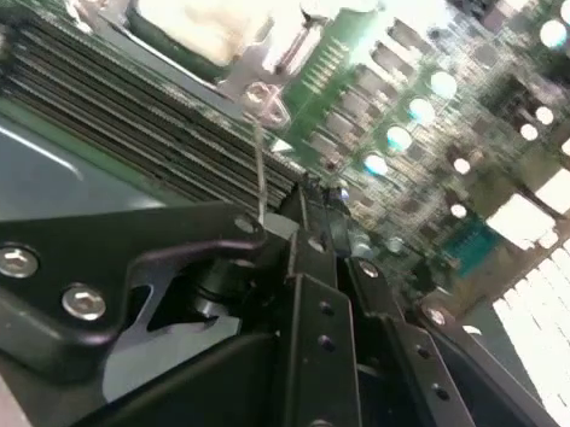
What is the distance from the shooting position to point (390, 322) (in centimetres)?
9.8

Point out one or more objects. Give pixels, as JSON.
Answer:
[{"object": "thin wire-like locking lever", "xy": [260, 162]}]

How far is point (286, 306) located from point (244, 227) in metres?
0.026

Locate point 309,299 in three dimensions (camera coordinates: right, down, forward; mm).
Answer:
(5, 17, 91)

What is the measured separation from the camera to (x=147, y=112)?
19.9cm

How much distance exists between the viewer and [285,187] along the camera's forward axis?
0.709 feet

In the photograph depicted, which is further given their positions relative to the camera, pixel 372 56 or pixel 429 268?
pixel 429 268

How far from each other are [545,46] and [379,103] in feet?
0.212

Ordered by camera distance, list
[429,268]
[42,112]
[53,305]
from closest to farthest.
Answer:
[53,305] → [42,112] → [429,268]

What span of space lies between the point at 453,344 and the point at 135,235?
0.237ft

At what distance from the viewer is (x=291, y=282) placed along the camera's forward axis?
98 mm

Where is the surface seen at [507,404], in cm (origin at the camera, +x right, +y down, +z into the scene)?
(4.5, 3.8, 9.4)

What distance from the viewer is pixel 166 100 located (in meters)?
0.196

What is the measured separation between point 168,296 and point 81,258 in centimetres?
3.2

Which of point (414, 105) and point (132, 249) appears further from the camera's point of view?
point (414, 105)

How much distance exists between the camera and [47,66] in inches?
7.38

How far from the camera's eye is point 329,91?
195 millimetres

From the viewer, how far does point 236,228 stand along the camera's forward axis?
0.108 m
